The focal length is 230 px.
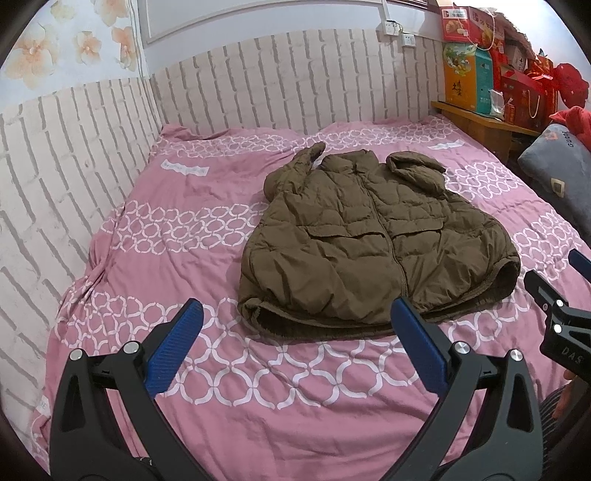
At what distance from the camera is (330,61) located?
3.074ft

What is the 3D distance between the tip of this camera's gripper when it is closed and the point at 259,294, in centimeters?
23.3

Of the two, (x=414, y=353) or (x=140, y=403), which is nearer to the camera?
(x=140, y=403)

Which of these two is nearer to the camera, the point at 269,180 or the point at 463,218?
the point at 463,218

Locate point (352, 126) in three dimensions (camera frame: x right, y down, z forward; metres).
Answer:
(0.313, -0.600, 1.109)

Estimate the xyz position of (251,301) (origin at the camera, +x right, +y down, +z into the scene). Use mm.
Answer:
(-66, 98, 337)

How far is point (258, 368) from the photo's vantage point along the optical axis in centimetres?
30.0

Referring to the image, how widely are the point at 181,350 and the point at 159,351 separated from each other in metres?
0.018

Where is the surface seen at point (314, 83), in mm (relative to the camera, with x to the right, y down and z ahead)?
(103, -820, 1012)

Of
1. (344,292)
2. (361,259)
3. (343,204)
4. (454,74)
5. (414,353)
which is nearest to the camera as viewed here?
(414,353)

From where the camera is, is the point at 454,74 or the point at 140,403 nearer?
the point at 140,403

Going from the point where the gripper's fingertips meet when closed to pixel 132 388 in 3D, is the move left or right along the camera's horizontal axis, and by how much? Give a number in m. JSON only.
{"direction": "left", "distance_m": 0.050}

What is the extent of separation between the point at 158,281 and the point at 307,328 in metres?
0.375

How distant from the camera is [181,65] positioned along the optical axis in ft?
2.752

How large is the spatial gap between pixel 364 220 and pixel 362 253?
11.5 centimetres

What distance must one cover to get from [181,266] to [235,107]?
0.937 m

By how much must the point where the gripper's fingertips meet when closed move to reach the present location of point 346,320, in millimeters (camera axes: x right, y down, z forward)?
(78, 89, 189)

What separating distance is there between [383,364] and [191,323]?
0.932 feet

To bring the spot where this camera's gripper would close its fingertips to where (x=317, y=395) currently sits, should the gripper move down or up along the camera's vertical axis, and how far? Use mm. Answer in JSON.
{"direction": "down", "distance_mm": 180}

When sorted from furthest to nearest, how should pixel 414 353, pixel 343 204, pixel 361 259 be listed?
pixel 343 204 → pixel 361 259 → pixel 414 353

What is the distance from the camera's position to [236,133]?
1.068 metres

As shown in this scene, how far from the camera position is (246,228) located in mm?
593

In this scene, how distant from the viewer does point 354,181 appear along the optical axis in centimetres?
64.5

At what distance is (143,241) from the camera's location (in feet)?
1.960

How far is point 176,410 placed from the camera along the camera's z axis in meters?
0.236

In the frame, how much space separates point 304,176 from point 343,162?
0.206 meters

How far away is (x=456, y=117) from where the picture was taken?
36.66 inches
